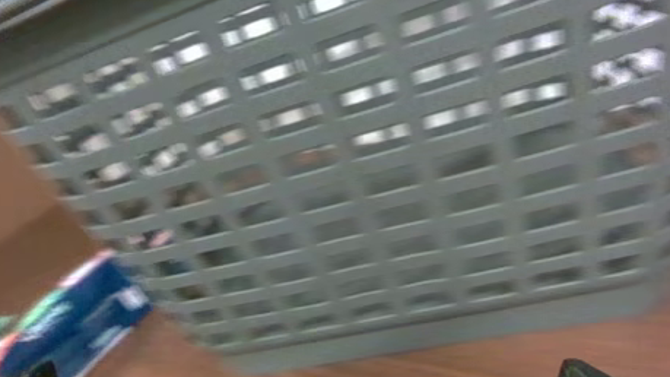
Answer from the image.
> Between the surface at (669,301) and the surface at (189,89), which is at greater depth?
the surface at (669,301)
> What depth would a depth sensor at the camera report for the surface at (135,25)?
approx. 19.7 centimeters
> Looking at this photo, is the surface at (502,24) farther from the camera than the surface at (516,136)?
nope
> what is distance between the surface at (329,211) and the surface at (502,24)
approx. 11.9 centimeters
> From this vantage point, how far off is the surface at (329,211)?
approx. 25.2 centimeters
